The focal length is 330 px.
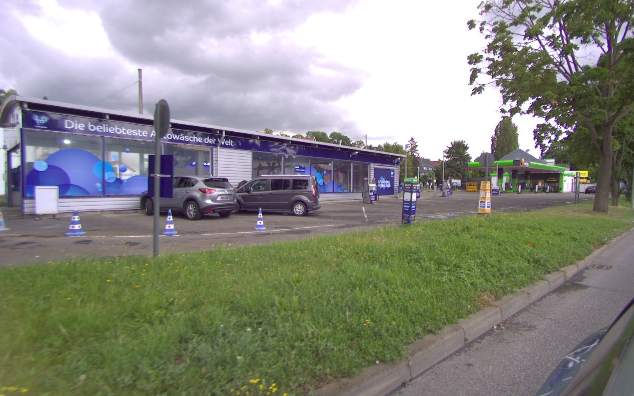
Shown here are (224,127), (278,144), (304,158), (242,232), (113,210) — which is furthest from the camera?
(304,158)

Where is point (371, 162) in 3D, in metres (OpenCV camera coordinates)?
(5.04, -2.61, 28.22)

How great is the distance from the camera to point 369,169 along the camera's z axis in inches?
1112

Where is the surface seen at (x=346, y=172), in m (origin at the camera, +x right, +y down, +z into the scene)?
(3.07, -1.93, 29.55)

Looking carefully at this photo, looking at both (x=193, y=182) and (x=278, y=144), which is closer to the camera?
(x=193, y=182)

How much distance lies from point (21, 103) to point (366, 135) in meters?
34.4

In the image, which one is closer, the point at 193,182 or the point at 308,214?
the point at 193,182

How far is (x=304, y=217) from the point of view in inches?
539

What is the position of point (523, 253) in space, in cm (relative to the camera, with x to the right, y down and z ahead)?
(397, 108, 619)

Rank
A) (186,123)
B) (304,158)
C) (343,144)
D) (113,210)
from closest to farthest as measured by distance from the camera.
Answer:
(113,210) < (186,123) < (343,144) < (304,158)

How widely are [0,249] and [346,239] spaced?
6.94 m

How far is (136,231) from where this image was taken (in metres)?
9.18

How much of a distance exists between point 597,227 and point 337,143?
15.5 m

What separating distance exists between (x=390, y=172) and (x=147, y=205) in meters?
22.4

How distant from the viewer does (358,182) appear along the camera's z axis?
30.2 meters

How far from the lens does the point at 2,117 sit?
15243 mm

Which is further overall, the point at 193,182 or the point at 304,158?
the point at 304,158

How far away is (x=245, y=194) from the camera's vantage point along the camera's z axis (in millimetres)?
14875

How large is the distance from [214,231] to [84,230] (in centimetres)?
351

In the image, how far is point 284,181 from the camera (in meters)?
14.6

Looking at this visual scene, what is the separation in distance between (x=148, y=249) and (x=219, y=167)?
10.9 m

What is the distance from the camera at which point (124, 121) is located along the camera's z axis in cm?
1406

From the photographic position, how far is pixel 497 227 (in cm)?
886
